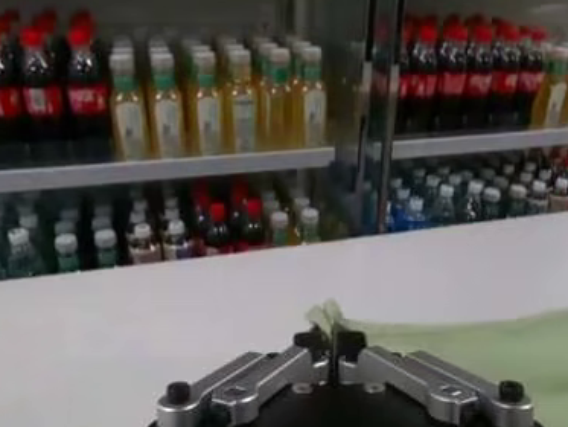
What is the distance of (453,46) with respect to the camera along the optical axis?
108.1 cm

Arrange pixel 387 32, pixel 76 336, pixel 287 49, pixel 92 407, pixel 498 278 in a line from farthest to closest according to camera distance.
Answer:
pixel 287 49, pixel 387 32, pixel 498 278, pixel 76 336, pixel 92 407

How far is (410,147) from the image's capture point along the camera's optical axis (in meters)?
1.09

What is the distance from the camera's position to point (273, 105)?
1.00 m

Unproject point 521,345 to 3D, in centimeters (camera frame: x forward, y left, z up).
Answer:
(36.6, -17.6, -9.7)

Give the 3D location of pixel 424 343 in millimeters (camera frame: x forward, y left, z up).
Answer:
(367, -104, -96)

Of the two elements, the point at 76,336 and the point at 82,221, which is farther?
the point at 82,221

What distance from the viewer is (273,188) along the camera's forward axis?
1248mm

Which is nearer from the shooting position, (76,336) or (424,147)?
(76,336)

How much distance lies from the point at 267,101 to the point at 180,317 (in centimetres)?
66.7

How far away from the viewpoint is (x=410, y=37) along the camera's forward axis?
3.521 feet

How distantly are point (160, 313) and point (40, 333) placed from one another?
0.295ft

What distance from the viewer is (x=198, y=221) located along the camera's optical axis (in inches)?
41.80

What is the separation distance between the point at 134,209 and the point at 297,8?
63.5 cm

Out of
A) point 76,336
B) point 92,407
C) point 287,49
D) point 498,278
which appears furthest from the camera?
point 287,49

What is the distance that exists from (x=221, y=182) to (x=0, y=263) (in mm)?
474

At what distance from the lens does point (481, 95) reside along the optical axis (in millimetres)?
1125

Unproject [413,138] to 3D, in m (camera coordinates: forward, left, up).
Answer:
(1.105, -0.287, 0.167)

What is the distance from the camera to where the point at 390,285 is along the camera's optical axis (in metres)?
0.45

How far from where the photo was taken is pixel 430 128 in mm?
1137

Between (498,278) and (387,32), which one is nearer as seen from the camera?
(498,278)

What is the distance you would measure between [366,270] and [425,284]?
56 millimetres

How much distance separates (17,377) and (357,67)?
0.76 metres
